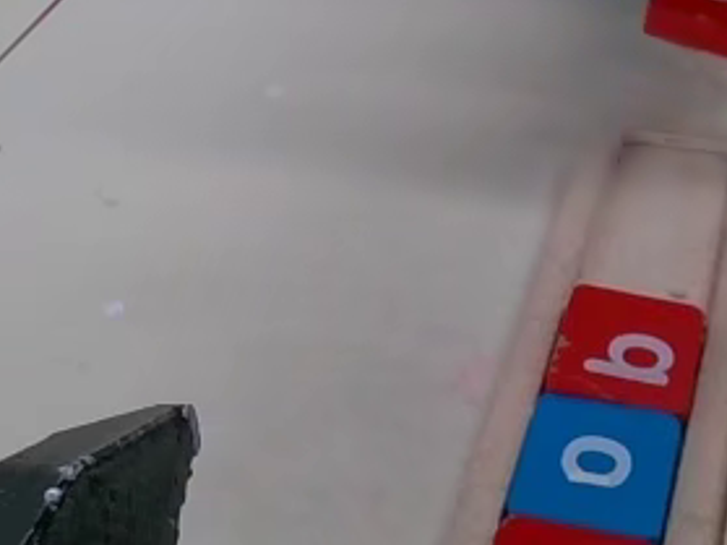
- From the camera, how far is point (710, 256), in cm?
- 23.4 centimeters
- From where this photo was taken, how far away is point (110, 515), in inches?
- 3.1 inches
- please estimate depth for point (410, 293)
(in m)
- 0.236 meters
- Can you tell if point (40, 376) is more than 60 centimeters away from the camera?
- no
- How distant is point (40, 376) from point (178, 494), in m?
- 0.145 meters
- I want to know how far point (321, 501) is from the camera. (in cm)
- 20.1 centimeters
